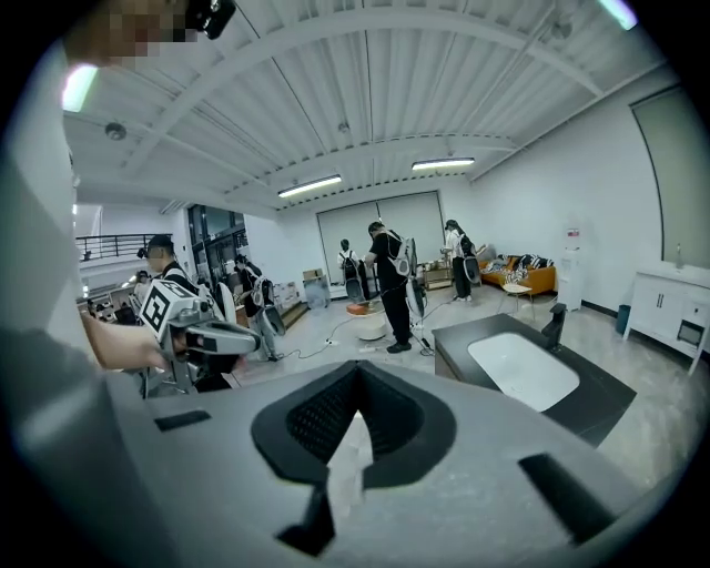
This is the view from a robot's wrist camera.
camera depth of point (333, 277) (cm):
504.2
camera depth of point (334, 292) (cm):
496.3
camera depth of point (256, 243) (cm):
495.0
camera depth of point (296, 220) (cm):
471.0
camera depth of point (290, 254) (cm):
489.8
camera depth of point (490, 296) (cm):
280.4
